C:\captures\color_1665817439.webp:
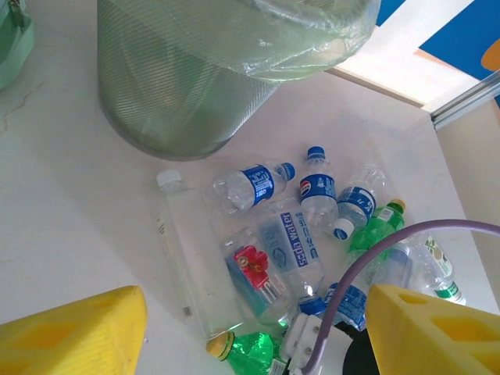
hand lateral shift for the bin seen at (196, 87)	Left 57 millimetres.
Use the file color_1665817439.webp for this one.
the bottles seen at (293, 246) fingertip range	328 millimetres.
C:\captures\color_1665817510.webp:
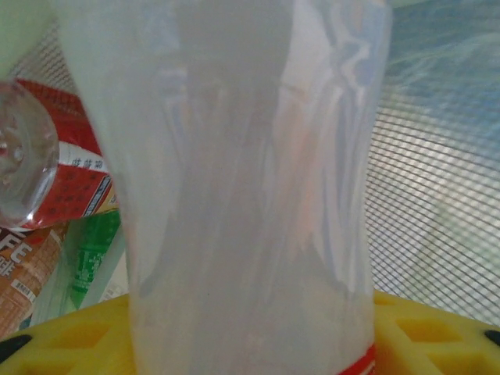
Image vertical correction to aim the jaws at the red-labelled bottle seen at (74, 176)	Up.
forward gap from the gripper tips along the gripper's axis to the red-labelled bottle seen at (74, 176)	51 millimetres.
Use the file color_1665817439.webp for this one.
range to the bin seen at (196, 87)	305 millimetres.
